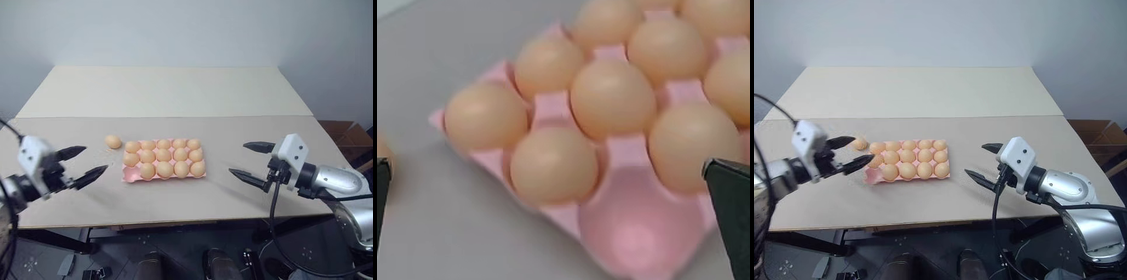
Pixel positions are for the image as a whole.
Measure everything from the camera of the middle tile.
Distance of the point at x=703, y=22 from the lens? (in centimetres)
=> about 26.8 cm
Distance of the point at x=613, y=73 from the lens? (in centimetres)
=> about 22.4 cm
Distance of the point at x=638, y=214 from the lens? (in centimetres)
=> about 21.1 cm
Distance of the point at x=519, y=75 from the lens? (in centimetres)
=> about 23.9 cm
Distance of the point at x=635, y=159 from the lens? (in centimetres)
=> about 20.7 cm
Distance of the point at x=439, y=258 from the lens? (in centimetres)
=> about 20.8 cm
